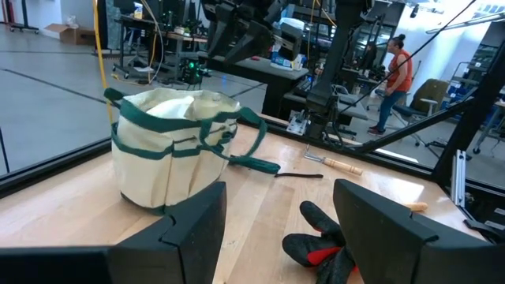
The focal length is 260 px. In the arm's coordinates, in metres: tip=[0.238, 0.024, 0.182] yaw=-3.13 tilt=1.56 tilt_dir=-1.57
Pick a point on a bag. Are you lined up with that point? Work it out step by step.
Bag: at (174, 128)
Spot straight below the gripper: below the image
Offset right in the image ≈ -0.094 m
Offset up in the image ≈ 0.194 m
Image right, in the arm's axes = (cos(yaw), sin(yaw)) = (cos(-3.13), sin(-3.13)) = (-1.000, -0.012)
Image up, in the arm's axes = (-sin(yaw), cos(yaw)) = (0.012, -1.000)
Move = offset right * image right + offset up * image up = -0.094 * (-1.000, -0.012) + 0.194 * (0.012, -1.000) = (0.096, -0.193) m
New position = tip + move = (0.238, 0.024) + (0.096, -0.193) = (0.334, -0.169) m
Distance to move = sqrt(0.096^2 + (-0.193)^2) = 0.216 m
Lined up (within 0.02 m)? 0.216 >= 0.02, so no
